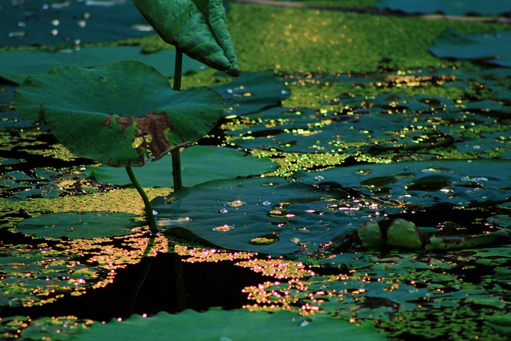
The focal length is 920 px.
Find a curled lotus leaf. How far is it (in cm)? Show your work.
Position in the image: (118, 110)
Edges: (15, 101), (216, 121)
Size in pixels = sqrt((216 - 15)^2 + (121 - 101)^2) = 202 px
Physical size ≈ 36.6 cm
Depth = focal length * physical size / size in pixels = 920 * 36.6 / 202 = 166.7 cm
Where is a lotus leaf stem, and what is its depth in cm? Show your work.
Position in the image: (176, 151)
Edges: (175, 189), (178, 49)
Size in pixels = sqrt((178 - 175)^2 + (189 - 49)^2) = 140 px
Physical size ≈ 29.0 cm
Depth = focal length * physical size / size in pixels = 920 * 29.0 / 140 = 190.6 cm
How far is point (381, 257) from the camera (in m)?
1.650
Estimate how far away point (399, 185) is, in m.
1.987
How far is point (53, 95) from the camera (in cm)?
168.9
